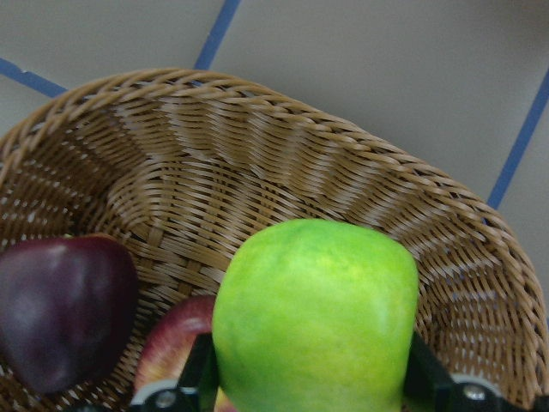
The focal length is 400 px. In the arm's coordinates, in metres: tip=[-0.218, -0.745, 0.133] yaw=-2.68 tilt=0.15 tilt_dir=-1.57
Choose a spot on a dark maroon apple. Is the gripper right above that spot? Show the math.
Dark maroon apple: pixel (69, 287)
Going straight down, the gripper lands at: (306, 352)
Offset right in the picture ≈ -0.112 m
Offset up in the picture ≈ 0.021 m
Picture right, in the arm's axes = (cos(yaw), sin(yaw)) = (cos(-2.68), sin(-2.68)) = (-0.895, -0.445)
Picture up, in the arm's axes = (-sin(yaw), cos(yaw)) = (0.445, -0.895)
Move = offset right · picture right + offset up · picture up = -0.112 · (-0.895, -0.445) + 0.021 · (0.445, -0.895) = (0.110, 0.031) m
Target = tip + move = (-0.218, -0.745) + (0.110, 0.031) = (-0.108, -0.714) m
Length of the move = √(0.110² + 0.031²) = 0.114 m
Lined up (within 0.02 m)? 0.114 ≥ 0.02, so no
